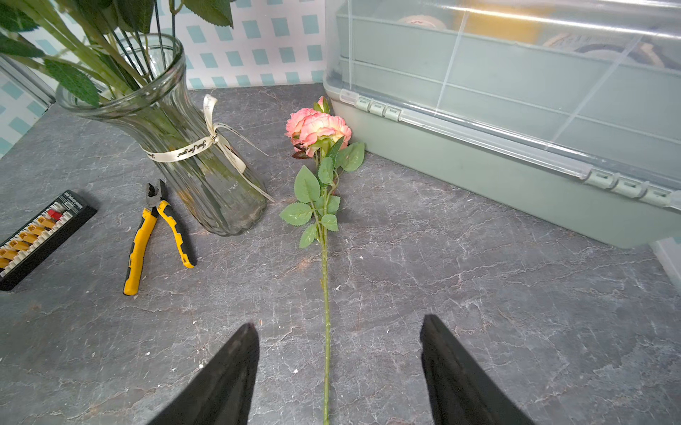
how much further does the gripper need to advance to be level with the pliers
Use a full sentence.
Depth-wise, along the approach, the pliers lie in front of the fingers by 27 cm.

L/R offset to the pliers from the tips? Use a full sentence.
The side offset from the fingertips to the pliers works out to 28 cm to the left.

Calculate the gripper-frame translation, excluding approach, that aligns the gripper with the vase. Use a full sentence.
In the plane perpendicular to the gripper's axis, the tool must move to align with the vase by 15 cm to the left and 6 cm up.

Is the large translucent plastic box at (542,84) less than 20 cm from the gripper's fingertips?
No

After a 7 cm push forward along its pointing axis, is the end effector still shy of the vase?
Yes

